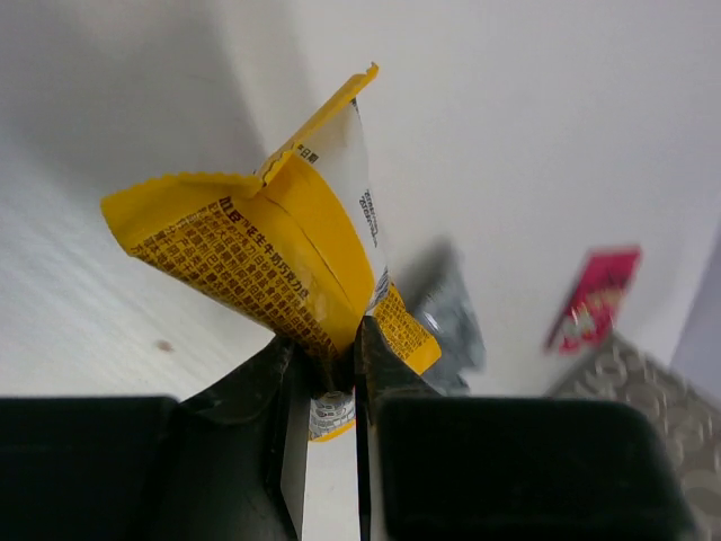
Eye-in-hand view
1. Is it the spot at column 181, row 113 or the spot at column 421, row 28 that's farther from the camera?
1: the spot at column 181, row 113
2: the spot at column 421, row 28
2
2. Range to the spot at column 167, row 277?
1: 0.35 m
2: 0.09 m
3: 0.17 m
3
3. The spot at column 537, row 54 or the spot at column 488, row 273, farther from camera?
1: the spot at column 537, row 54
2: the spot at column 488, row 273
2
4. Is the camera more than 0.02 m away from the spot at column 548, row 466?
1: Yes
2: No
1
